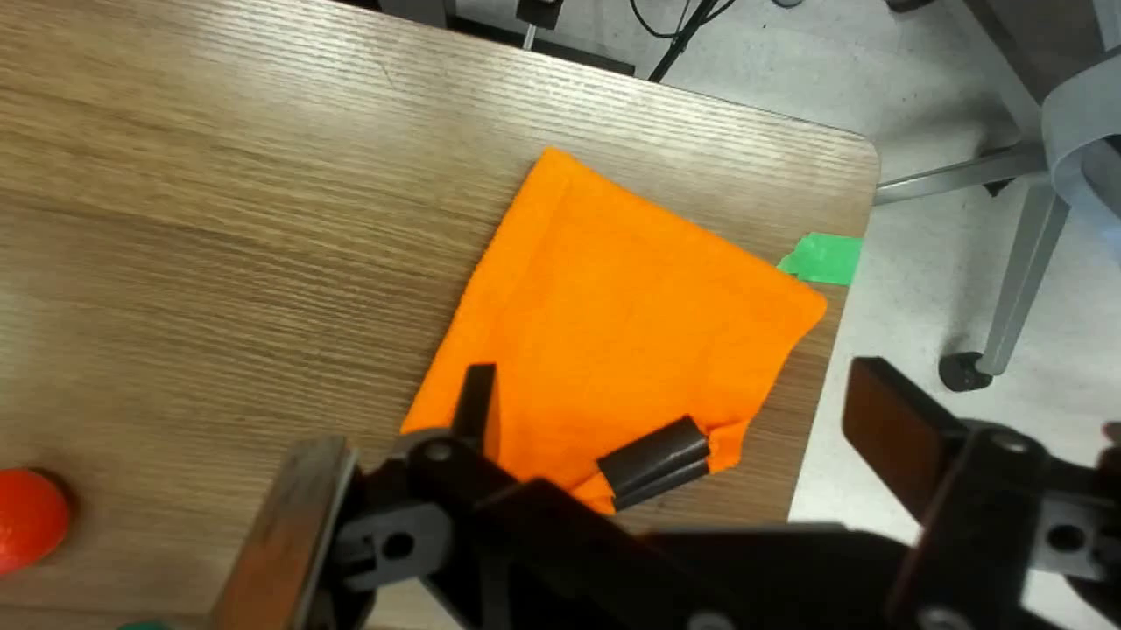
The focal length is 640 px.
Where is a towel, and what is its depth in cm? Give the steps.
Pixel: (636, 322)
Edge pixels: (469, 284), (743, 434)
Span in the image = sqrt((743 - 469)^2 + (434 - 284)^2) = 312 px
Actual span: about 16.7 cm
Depth = focal length * actual span / span in the image = 640 * 16.7 / 312 = 34.3 cm
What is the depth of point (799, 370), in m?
0.351
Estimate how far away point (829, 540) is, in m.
0.095
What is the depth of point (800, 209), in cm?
33.2
